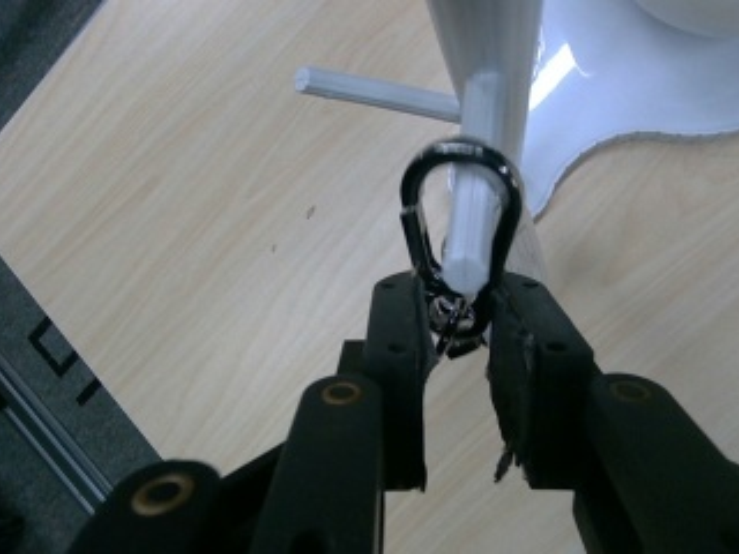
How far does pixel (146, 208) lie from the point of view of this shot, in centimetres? Roughly 34.2 centimetres.
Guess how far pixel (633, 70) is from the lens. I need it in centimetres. Roughly 25.2 centimetres.
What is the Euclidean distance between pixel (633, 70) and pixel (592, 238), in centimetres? Roughly 9.2 centimetres.
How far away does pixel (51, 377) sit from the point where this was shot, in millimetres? Roughly 1129 millimetres.
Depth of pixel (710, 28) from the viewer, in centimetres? Roughly 20.9 centimetres.
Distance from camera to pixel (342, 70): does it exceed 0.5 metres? No.
